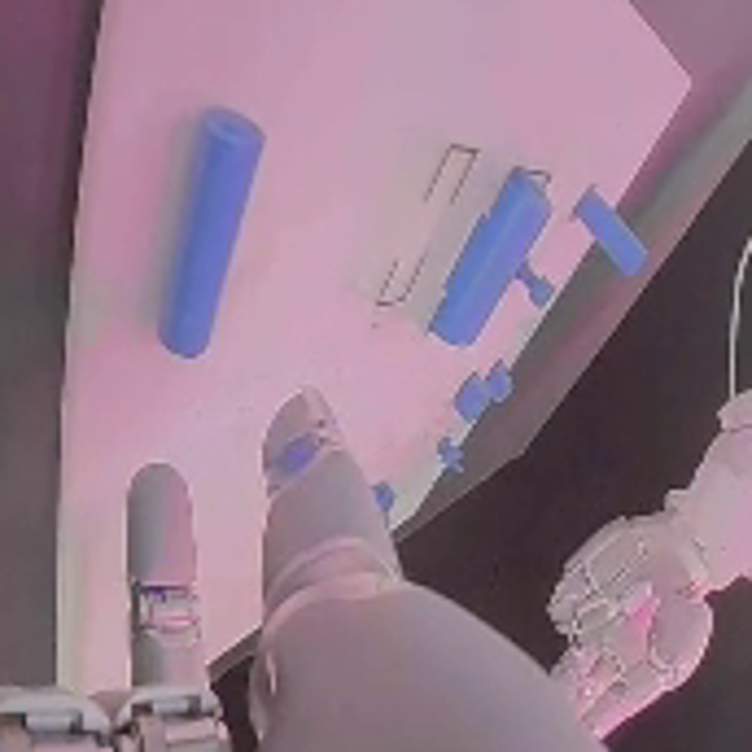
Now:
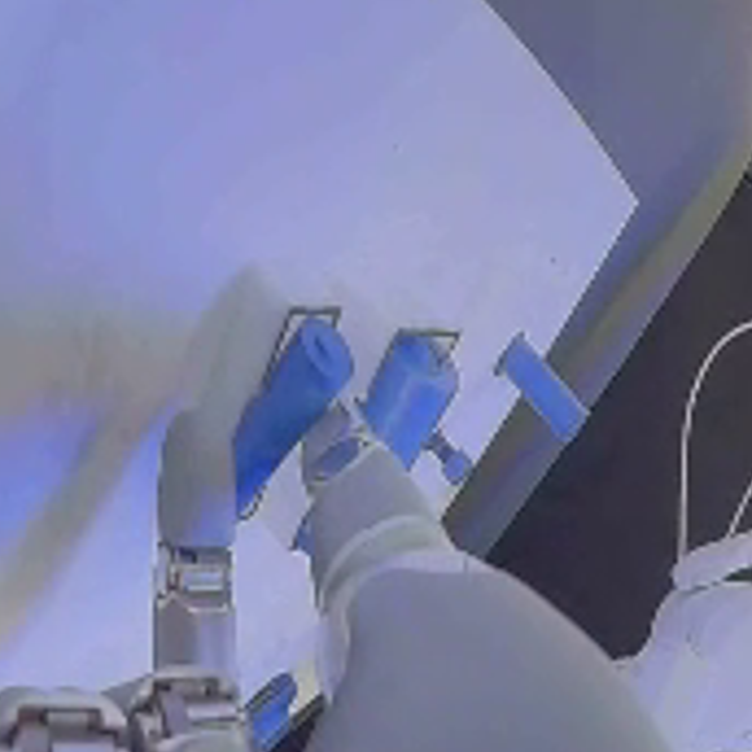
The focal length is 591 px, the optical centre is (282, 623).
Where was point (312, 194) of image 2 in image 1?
[466, 68]
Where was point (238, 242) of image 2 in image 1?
[423, 95]
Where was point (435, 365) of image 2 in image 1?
[536, 197]
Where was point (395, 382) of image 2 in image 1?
[507, 208]
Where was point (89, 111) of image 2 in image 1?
[365, 7]
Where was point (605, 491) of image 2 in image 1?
[663, 353]
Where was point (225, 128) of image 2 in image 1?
[426, 24]
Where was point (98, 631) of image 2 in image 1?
[291, 374]
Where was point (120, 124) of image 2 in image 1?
[378, 17]
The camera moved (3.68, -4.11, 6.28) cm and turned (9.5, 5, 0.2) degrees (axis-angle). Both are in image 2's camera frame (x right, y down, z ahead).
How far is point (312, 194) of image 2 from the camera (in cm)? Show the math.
In image 1: (466, 68)
Lens distortion: too large to triangulate
Depth by eye ~ 11.1 cm
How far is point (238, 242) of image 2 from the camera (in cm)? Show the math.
In image 1: (423, 95)
Lens distortion: too large to triangulate
Depth by eye ~ 10.7 cm
